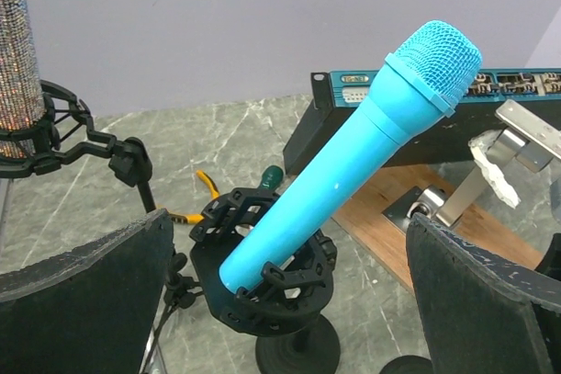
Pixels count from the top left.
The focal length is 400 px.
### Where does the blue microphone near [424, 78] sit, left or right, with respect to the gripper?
Right

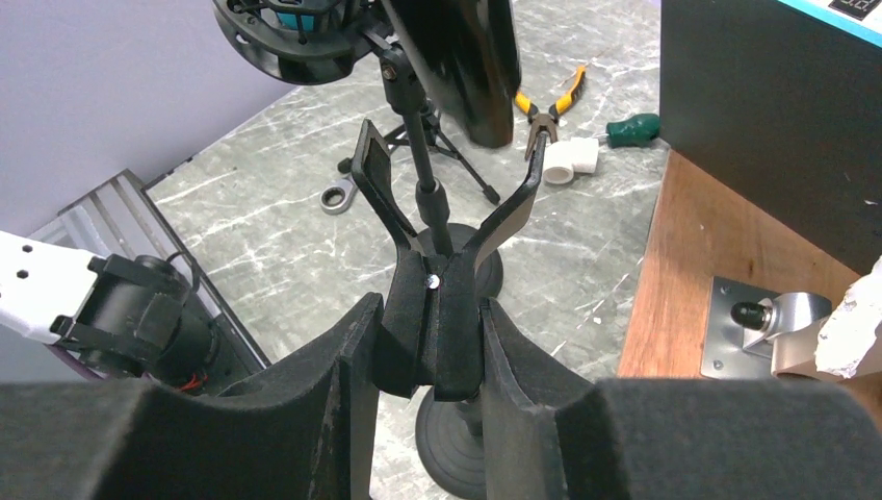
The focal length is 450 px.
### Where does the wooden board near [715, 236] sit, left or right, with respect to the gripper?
Right

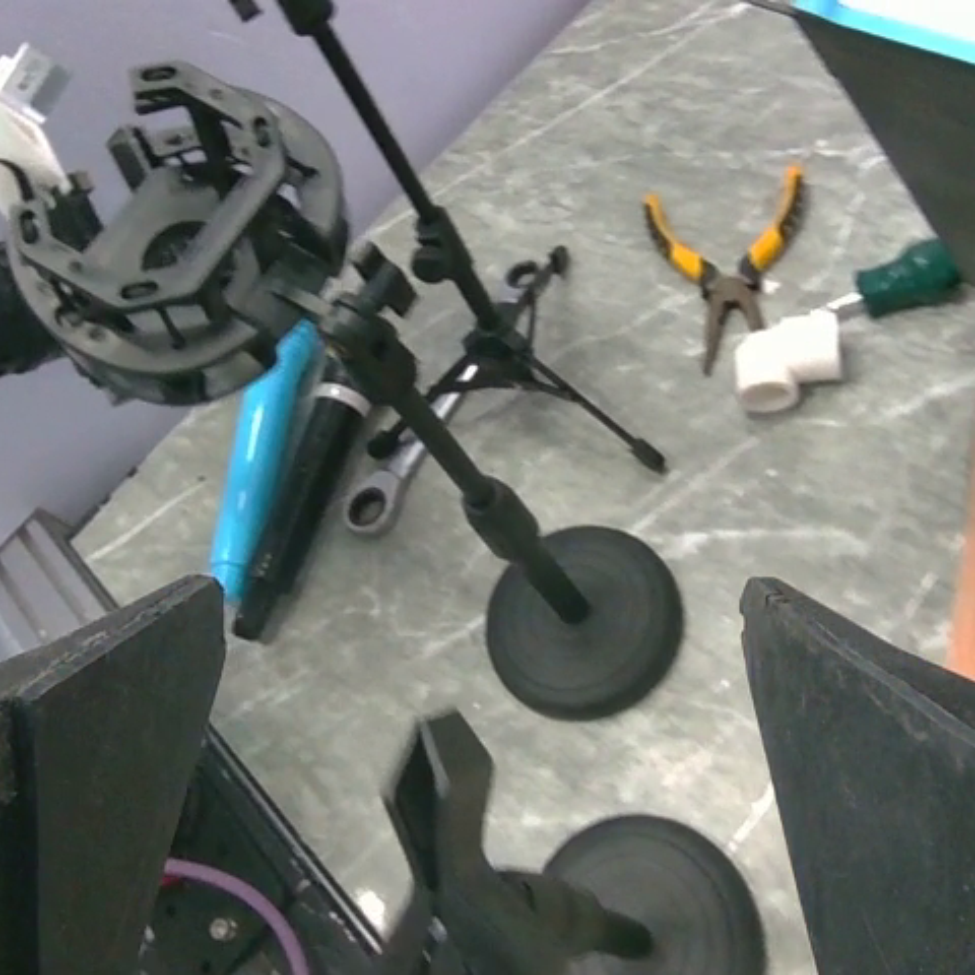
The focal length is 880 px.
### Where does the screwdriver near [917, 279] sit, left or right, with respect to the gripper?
Right

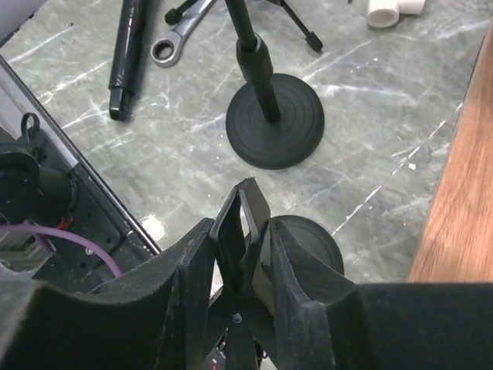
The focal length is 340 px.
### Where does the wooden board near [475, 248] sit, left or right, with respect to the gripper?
Right

